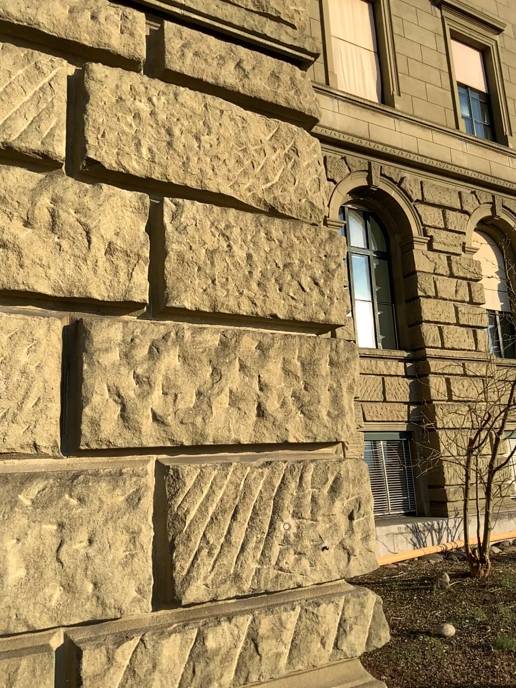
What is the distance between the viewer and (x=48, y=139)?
2.03 m

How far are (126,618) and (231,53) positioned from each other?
7.48ft

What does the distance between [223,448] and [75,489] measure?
22.4 inches

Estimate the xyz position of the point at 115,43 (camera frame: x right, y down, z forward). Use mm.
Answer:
(-555, -1152, 2242)

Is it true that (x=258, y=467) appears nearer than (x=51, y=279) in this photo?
No

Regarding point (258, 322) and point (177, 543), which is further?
point (258, 322)

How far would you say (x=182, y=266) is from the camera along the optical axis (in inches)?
85.2

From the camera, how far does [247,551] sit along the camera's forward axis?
2.00 m

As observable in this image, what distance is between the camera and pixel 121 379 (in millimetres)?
1923

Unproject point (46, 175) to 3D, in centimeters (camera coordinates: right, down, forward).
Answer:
(-73, -56, 199)

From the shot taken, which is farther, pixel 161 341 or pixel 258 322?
pixel 258 322

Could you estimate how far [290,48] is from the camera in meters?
2.73

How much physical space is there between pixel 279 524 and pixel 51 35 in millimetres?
1987

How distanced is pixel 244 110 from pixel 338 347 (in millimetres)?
1125

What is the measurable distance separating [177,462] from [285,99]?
1.72 m

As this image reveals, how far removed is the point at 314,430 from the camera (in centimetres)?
225

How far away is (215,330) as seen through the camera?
2.15 metres

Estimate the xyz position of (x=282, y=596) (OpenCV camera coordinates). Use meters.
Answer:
(0.09, 0.93, 2.05)

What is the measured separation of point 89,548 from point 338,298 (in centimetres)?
140

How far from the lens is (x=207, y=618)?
6.22 feet

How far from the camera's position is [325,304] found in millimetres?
2434

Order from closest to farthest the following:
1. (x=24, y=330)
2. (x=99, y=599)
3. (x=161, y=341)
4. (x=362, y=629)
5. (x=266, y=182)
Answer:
(x=99, y=599)
(x=24, y=330)
(x=161, y=341)
(x=362, y=629)
(x=266, y=182)

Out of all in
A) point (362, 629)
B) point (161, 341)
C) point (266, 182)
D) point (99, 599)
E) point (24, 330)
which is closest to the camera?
point (99, 599)
